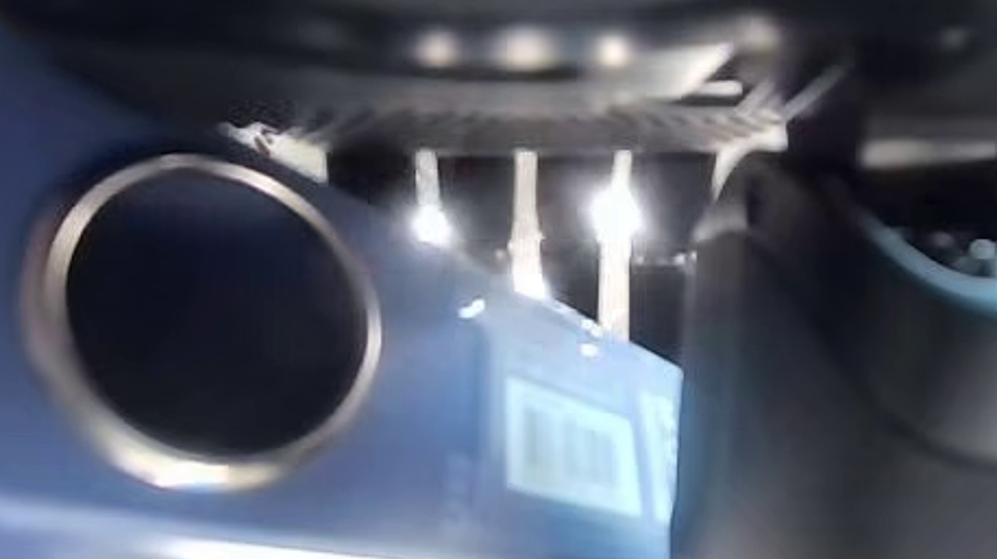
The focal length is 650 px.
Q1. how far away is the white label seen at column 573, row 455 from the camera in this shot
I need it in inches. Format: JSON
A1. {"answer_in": 3.3}

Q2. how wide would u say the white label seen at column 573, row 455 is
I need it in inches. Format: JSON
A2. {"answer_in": 0.5}

